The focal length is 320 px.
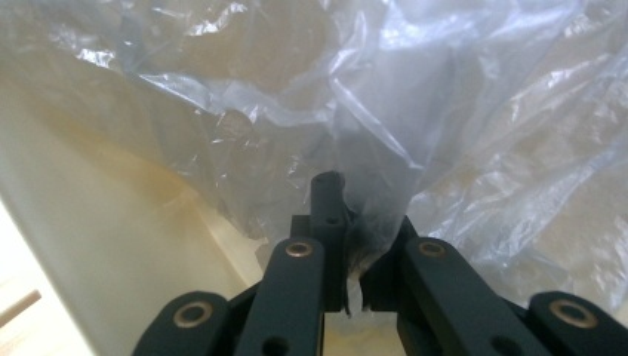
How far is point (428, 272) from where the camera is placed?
7.3 cm

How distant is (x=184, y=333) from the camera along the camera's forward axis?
0.060 meters

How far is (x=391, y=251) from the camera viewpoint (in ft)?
0.302

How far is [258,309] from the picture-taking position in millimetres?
62

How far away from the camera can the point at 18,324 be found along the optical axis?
0.581 ft

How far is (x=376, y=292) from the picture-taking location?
92 mm

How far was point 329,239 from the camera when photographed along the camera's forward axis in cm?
8.6

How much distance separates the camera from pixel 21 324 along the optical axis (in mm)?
177

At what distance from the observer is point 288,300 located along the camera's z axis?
2.54 inches
